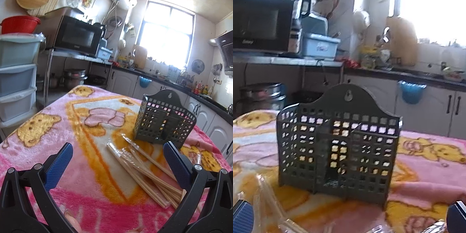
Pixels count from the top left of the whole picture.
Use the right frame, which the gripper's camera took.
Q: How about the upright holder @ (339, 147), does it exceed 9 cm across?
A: Yep
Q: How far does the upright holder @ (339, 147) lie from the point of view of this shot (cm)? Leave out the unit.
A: 33.8
